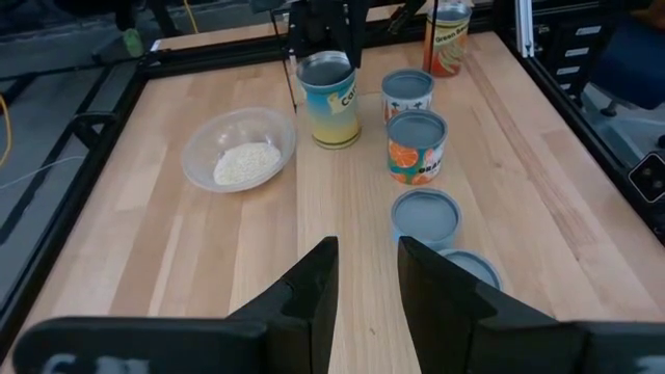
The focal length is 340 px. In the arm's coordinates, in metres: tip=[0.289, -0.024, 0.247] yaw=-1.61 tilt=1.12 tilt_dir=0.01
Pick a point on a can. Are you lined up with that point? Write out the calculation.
Can: at (324, 72)
Where the gripper would land if lowered straight down: below the picture
Gap right in the picture ≈ -0.032 m
Gap up in the picture ≈ 0.302 m
Picture right, in the arm's axes = (cos(yaw), sin(yaw)) = (cos(-1.61), sin(-1.61)) = (-0.039, -0.999)
Picture up, in the arm's axes = (-sin(yaw), cos(yaw)) = (0.999, -0.039)
Move = gap right × picture right + gap up × picture up = -0.032 × (-0.039, -0.999) + 0.302 × (0.999, -0.039) = (0.303, 0.020) m
Goal = tip + move = (0.289, -0.024) + (0.303, 0.020) = (0.592, -0.004) m
Length of the move = √(0.303² + 0.020²) = 0.304 m
Lined up (within 0.02 m)? 0.304 ≥ 0.02, so no
